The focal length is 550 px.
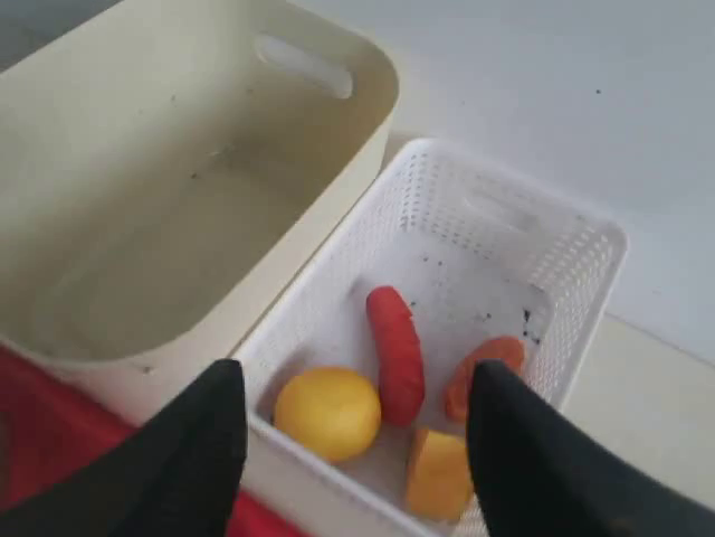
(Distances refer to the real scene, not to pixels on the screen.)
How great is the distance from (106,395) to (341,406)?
0.12 m

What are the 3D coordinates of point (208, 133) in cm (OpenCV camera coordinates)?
(-11.4, -8.7, 42.9)

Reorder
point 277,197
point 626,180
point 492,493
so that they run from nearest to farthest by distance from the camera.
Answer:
point 492,493
point 626,180
point 277,197

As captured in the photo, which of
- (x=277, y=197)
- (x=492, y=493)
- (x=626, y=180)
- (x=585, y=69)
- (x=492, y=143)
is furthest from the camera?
(x=277, y=197)

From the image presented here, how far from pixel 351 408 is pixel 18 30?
1.558 ft

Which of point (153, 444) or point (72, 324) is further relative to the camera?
point (72, 324)

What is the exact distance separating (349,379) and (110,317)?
0.17 metres

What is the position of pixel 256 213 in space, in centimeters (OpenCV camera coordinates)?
(-7.5, -2.5, 41.9)

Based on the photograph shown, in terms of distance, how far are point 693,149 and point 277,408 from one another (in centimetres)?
25.3

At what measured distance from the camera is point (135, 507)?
0.07 meters

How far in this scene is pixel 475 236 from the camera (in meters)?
0.39

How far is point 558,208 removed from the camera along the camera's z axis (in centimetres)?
33.6

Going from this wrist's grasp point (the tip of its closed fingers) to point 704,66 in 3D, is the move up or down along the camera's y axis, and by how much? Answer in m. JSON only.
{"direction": "up", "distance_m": 0.111}

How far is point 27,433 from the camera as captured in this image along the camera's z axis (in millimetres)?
317

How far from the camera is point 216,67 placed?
1.279 feet

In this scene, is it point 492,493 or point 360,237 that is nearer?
point 492,493

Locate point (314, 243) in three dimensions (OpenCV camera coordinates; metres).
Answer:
(-0.021, -0.002, 0.288)

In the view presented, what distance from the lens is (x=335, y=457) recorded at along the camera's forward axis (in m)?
0.29

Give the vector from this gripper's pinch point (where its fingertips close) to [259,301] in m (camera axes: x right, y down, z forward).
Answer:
(-0.045, -0.006, 0.141)

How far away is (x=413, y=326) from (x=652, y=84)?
0.614ft

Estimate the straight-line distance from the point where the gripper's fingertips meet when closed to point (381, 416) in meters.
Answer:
0.20

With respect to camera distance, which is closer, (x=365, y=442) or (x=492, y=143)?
(x=365, y=442)

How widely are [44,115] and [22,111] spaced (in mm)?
13

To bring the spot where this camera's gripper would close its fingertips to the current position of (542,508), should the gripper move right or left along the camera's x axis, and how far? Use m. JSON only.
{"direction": "right", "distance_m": 0.025}

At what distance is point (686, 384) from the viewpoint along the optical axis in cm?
36.6

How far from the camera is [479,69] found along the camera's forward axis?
30.4 centimetres

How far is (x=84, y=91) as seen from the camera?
327 millimetres
